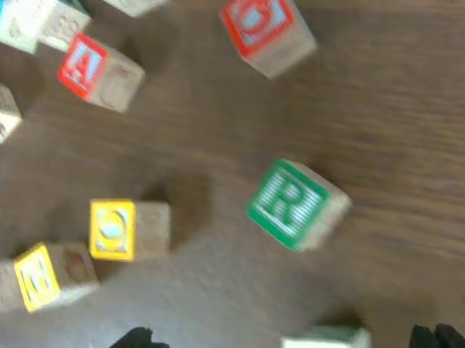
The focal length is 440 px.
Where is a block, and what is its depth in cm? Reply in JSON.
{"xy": [262, 19], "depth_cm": 20.3}
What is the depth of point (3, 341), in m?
0.312
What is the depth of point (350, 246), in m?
0.210
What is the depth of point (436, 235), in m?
0.194
